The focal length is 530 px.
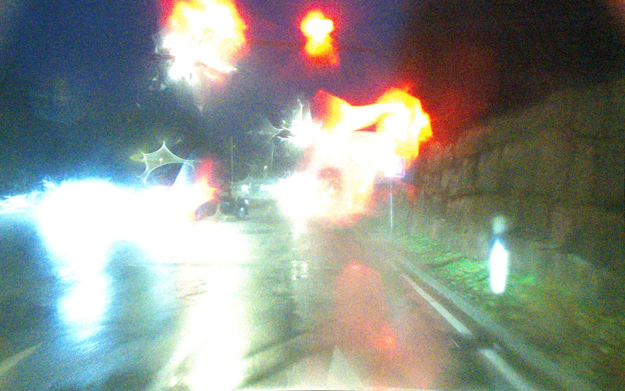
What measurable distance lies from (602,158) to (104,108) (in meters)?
23.2

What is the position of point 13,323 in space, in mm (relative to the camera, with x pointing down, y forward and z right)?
(1397, 5883, -3404)

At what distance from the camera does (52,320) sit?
19.7 feet

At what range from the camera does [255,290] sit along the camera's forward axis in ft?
25.7

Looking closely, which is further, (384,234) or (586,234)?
(384,234)

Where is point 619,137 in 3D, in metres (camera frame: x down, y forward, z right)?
(-0.56, 5.60, 3.21)

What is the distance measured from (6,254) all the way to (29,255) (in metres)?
0.52

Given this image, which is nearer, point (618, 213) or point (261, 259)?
point (618, 213)

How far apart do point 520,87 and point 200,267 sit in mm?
19209

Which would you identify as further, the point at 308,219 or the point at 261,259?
the point at 308,219

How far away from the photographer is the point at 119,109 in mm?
24755

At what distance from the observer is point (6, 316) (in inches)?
246

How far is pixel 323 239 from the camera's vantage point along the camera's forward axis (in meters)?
16.0

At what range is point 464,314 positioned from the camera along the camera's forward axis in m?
6.73

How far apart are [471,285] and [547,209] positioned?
4.68 ft

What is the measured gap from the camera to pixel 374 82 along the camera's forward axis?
16173 mm

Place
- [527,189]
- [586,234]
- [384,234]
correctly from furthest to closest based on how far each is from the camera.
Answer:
[384,234] → [527,189] → [586,234]

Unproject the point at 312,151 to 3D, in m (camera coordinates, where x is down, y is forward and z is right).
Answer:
(-5.74, 77.23, -0.73)

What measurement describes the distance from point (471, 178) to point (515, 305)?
13.4 ft

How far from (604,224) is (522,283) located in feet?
5.36

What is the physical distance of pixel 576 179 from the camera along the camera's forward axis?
21.0 feet

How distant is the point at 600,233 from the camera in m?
5.64

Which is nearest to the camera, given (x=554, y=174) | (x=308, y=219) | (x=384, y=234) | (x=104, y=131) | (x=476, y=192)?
(x=554, y=174)
